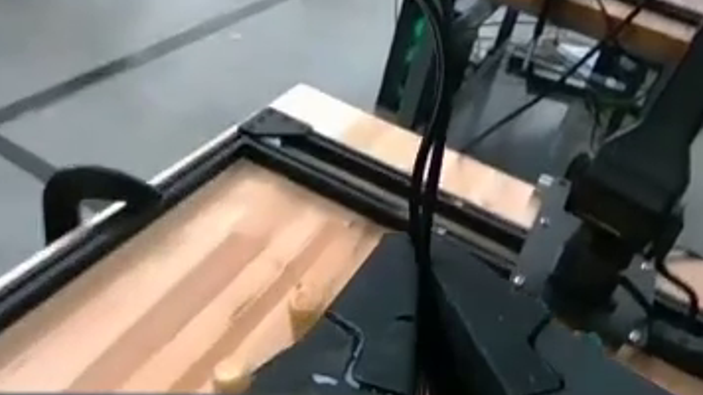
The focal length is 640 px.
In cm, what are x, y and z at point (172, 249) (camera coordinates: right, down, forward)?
(-15.6, 4.5, 56.1)

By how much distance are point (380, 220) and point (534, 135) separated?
1.99m

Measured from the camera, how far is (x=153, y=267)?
1.770 feet

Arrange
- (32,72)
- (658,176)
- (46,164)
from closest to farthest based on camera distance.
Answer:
(658,176) < (46,164) < (32,72)

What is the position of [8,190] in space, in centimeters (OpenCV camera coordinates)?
(-97.8, -2.1, 182.2)

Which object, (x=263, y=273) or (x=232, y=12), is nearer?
(x=263, y=273)

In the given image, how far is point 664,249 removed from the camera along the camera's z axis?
0.56 m

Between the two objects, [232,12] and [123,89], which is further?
[232,12]

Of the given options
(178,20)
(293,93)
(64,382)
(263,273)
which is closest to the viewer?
(64,382)

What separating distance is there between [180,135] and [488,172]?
1.65 meters

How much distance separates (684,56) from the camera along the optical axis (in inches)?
19.55

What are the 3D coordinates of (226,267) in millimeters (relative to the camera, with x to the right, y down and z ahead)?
(-108, 60, 557)

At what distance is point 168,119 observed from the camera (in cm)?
227.6

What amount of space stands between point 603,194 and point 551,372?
0.50 meters

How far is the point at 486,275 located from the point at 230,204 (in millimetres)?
554

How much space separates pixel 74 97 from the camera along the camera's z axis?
226.2cm

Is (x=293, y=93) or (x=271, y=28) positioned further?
(x=271, y=28)

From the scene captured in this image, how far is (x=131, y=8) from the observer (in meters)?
2.94

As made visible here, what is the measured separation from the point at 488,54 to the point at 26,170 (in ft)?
6.15

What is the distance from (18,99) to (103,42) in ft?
1.81

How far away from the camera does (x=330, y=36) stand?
312.9cm

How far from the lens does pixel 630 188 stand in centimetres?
51.1

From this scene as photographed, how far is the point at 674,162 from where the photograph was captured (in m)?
0.51
